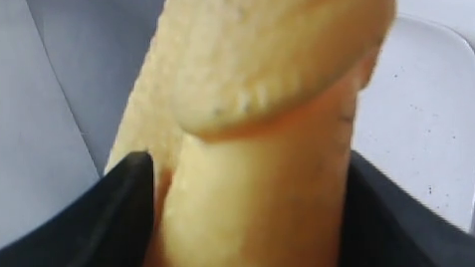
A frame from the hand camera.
The end effector reaches the chicken at (270, 58) with its fingertips after moving 0.2 inches right, 1.7 inches up and 0.7 inches back.
Ignoring sideways offset, the plate at (429, 118) is ahead of the fingertips along the gripper's axis by 6.8 inches.
Seen from the wrist camera, the plate at (429, 118) is offset from the fingertips by 4.6 inches right.
